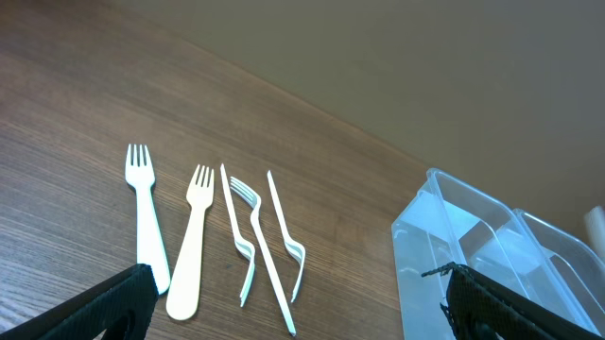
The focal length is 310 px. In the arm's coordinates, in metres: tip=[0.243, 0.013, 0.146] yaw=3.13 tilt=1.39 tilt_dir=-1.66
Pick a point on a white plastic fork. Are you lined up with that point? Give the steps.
White plastic fork: at (244, 246)
Spot straight below the gripper: below the picture
Error right in the picture ~ 0.013 m
Error up in the picture ~ 0.131 m
Picture right, in the arm's axes = (cos(yaw), sin(yaw)) = (cos(3.13), sin(3.13)) = (-1.000, 0.012)
Picture up, in the arm's axes = (-sin(yaw), cos(yaw)) = (-0.012, -1.000)
Move = error right * picture right + error up * picture up = 0.013 * (-1.000, 0.012) + 0.131 * (-0.012, -1.000) = (-0.015, -0.131) m
Goal = tip + move = (0.243, 0.013) + (-0.015, -0.131) = (0.228, -0.118) m
Length of the move = sqrt((-0.015)**2 + (-0.131)**2) = 0.132 m
Lined up (within 0.02 m)? 0.132 >= 0.02, so no
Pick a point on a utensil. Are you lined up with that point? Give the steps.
Utensil: at (183, 294)
Spot straight below the gripper: below the picture
Error right in the picture ~ -0.025 m
Error up in the picture ~ 0.073 m
Picture right, in the arm's axes = (cos(yaw), sin(yaw)) = (cos(3.13), sin(3.13)) = (-1.000, 0.012)
Picture up, in the arm's axes = (-sin(yaw), cos(yaw)) = (-0.012, -1.000)
Move = error right * picture right + error up * picture up = -0.025 * (-1.000, 0.012) + 0.073 * (-0.012, -1.000) = (0.024, -0.073) m
Goal = tip + move = (0.243, 0.013) + (0.024, -0.073) = (0.267, -0.060) m
Length of the move = sqrt(0.024**2 + (-0.073)**2) = 0.077 m
Lined up (within 0.02 m)? 0.077 >= 0.02, so no
